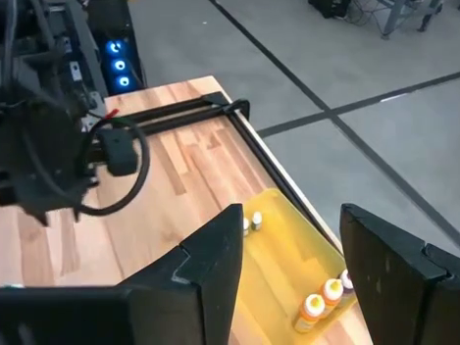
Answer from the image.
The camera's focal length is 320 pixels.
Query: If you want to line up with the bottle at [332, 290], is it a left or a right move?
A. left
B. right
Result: B
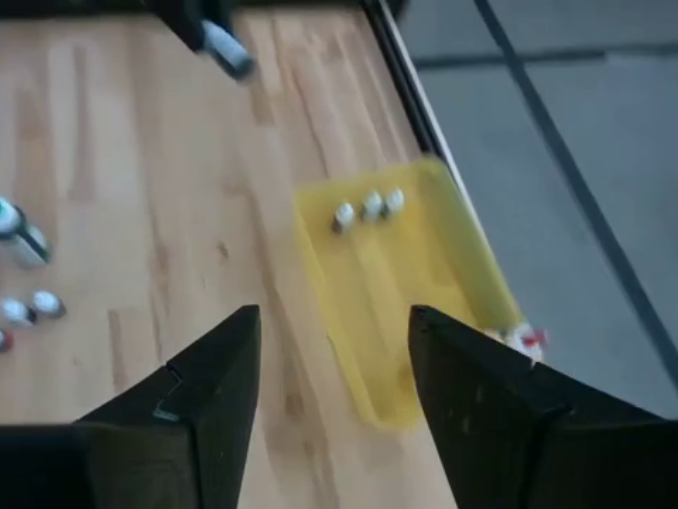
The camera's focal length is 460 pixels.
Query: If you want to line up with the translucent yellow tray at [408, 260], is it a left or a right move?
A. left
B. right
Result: B
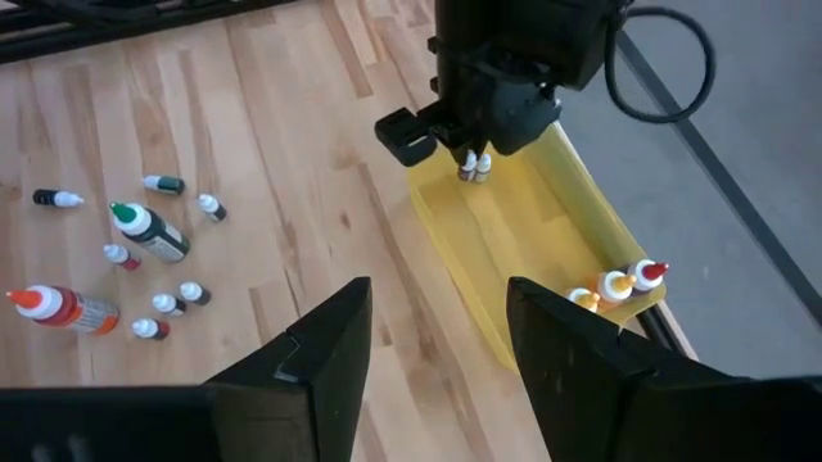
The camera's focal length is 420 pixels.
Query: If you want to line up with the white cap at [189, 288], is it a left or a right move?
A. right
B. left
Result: B
